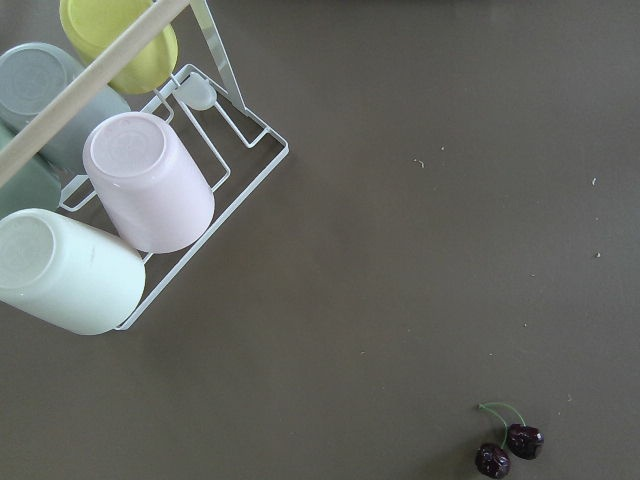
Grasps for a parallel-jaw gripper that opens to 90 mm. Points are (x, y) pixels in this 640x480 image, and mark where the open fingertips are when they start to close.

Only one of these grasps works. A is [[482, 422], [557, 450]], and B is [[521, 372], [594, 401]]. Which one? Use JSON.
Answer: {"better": "A", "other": "misses"}

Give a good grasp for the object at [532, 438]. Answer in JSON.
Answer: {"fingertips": [[507, 465], [530, 412]]}

